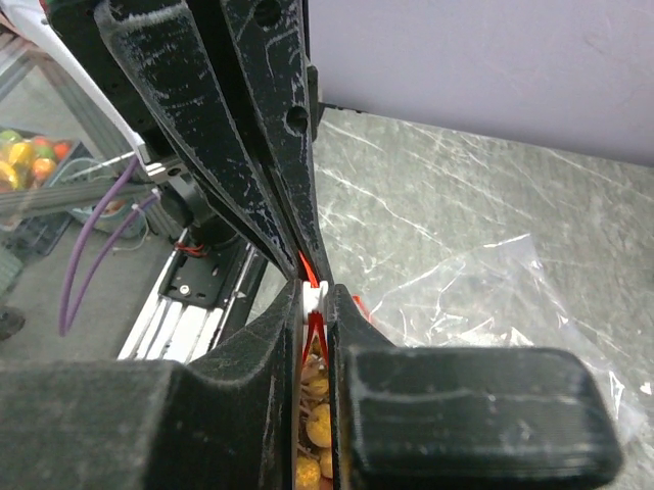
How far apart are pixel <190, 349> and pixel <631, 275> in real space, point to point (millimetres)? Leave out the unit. 525
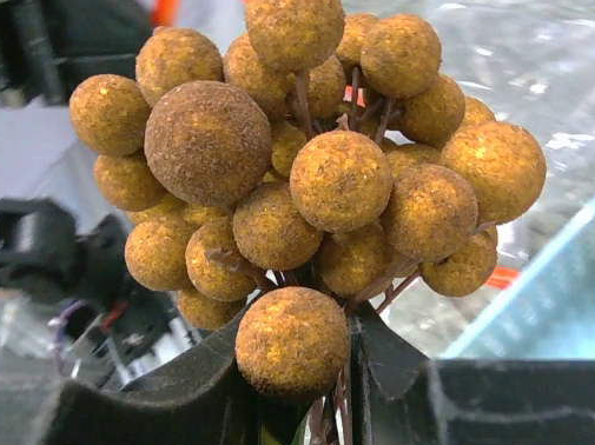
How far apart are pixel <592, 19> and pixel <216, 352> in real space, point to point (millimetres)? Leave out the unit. 434
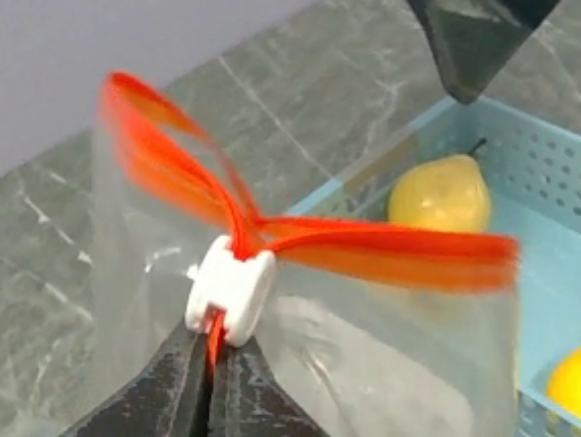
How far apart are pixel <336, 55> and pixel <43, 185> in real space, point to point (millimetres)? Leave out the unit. 338
